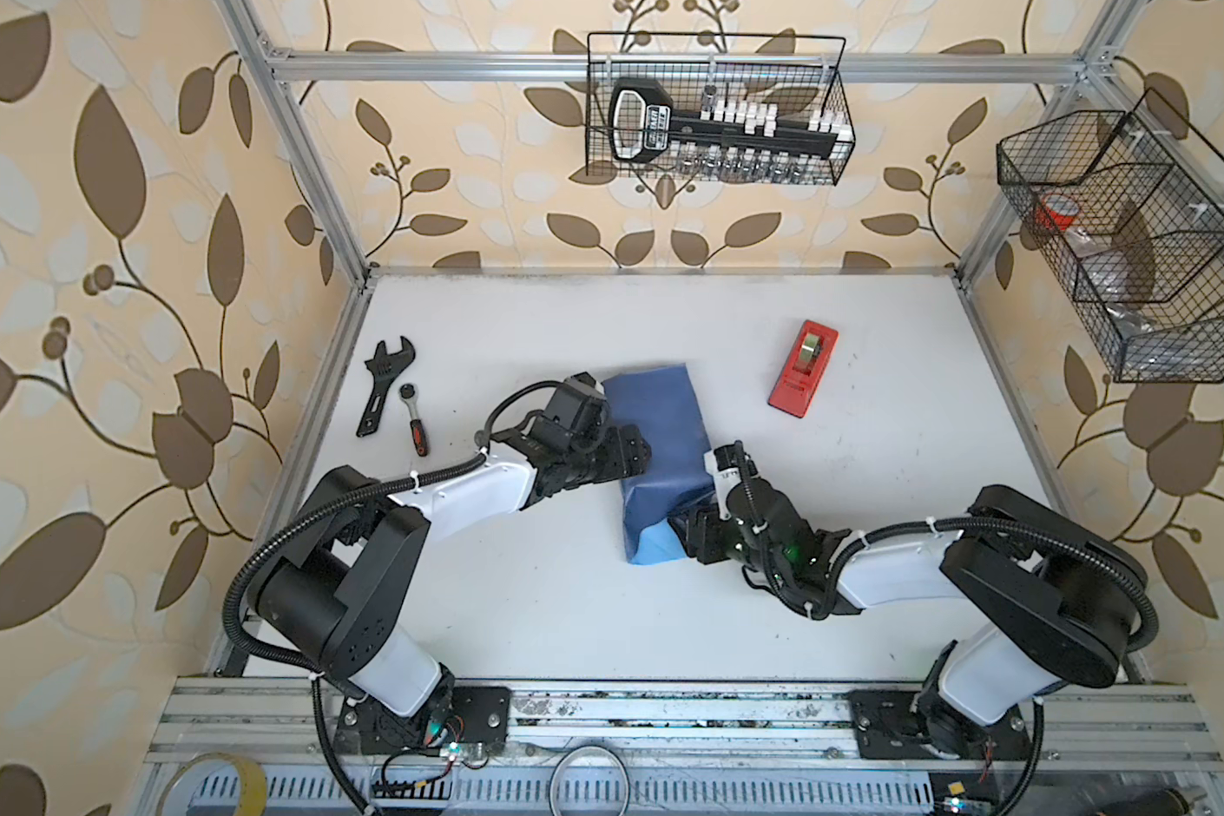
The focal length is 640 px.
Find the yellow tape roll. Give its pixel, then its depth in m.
(253, 787), 0.721 m
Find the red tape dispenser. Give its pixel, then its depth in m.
(804, 365), 1.025 m
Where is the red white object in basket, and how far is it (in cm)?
(1061, 215), 82.1 cm
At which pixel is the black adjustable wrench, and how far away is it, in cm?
(386, 363), 108.3 cm
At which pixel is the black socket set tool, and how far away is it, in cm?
(645, 122), 85.4 cm
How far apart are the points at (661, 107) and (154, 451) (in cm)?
74.4
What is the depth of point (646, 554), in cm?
88.3
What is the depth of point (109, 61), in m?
0.685
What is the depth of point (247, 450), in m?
0.924
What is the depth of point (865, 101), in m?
0.987
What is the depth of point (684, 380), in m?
1.003
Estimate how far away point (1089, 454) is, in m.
0.950
